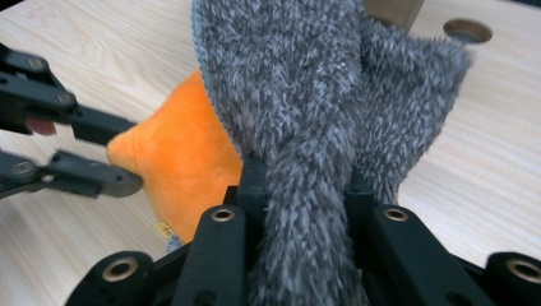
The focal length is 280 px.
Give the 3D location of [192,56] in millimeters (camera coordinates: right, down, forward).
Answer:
(-88, -111, 315)

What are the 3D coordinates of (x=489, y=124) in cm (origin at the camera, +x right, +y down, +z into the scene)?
(19.2, -2.6, 23.9)

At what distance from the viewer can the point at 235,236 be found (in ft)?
0.211

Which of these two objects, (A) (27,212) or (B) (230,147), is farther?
(A) (27,212)

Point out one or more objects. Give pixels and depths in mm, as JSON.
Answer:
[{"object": "orange toy", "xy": [185, 167], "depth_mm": 111}, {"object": "grey cloth", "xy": [306, 96], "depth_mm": 91}]

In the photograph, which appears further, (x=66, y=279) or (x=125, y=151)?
(x=66, y=279)

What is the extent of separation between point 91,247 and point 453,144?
0.971 feet

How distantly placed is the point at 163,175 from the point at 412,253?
0.299ft

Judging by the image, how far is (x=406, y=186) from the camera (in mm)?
212

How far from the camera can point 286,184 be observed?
0.076 metres

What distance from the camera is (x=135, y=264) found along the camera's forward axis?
2.39 inches

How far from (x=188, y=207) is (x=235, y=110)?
0.043 meters

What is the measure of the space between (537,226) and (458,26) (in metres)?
0.239

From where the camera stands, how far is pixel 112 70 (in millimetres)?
310

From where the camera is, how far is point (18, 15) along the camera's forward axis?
38.8 cm

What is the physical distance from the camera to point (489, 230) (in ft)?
0.627

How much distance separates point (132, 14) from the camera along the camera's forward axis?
0.372m

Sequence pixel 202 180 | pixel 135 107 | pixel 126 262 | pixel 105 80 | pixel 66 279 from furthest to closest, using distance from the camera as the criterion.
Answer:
pixel 105 80 > pixel 135 107 > pixel 66 279 > pixel 202 180 > pixel 126 262
